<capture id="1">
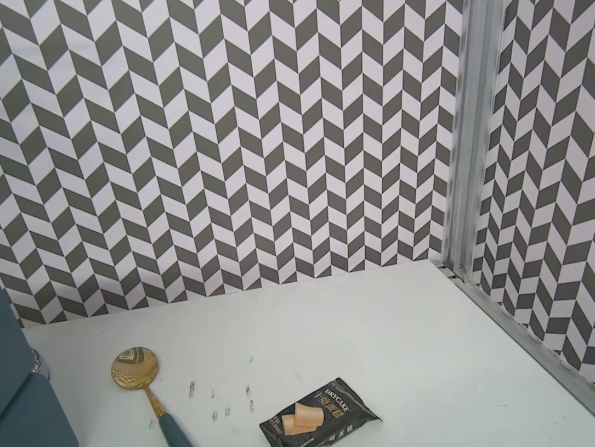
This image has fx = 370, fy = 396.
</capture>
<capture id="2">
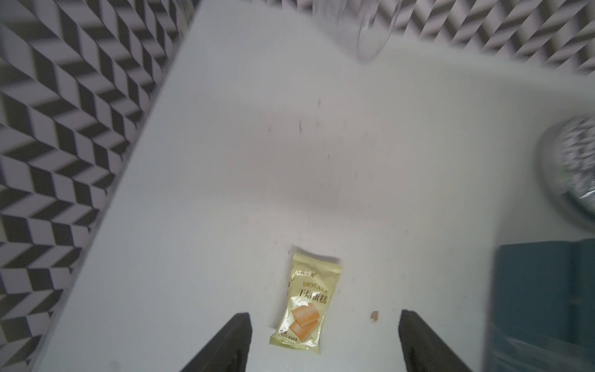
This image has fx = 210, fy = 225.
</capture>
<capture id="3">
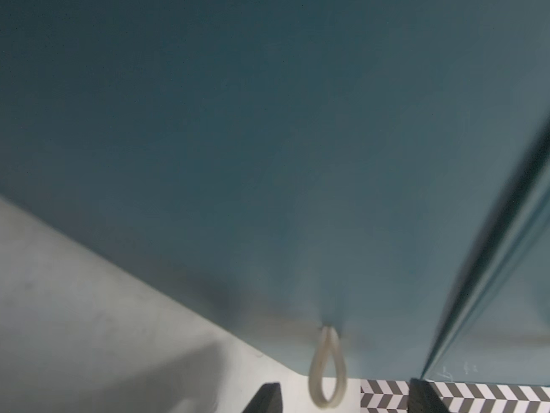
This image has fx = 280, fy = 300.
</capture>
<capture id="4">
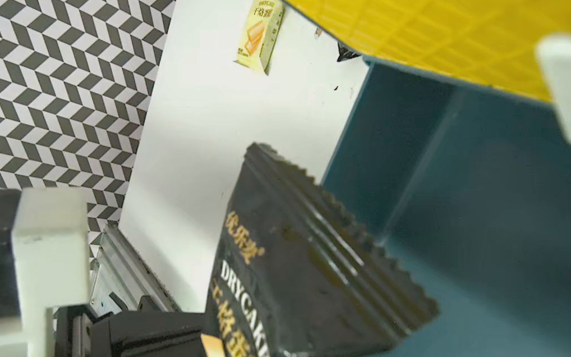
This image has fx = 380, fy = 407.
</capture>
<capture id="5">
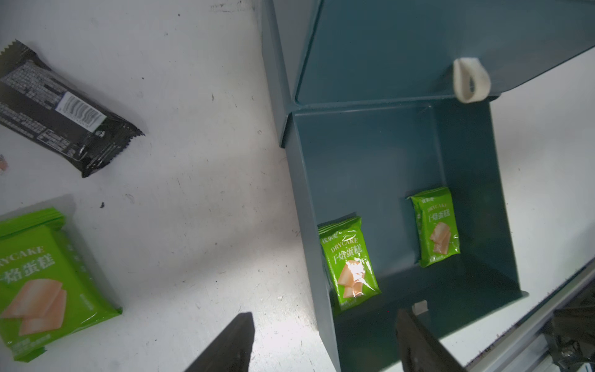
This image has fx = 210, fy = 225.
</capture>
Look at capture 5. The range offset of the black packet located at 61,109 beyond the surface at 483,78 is 4 cm.
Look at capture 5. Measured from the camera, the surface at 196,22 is 19 cm away.
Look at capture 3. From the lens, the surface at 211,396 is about 11 cm away.
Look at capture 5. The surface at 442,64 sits 11 cm from the camera.
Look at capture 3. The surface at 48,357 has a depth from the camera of 6 cm.
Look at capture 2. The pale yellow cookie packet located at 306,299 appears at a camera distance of 24 cm.
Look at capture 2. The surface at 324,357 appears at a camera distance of 23 cm.
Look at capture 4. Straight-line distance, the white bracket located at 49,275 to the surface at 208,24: 50 cm.
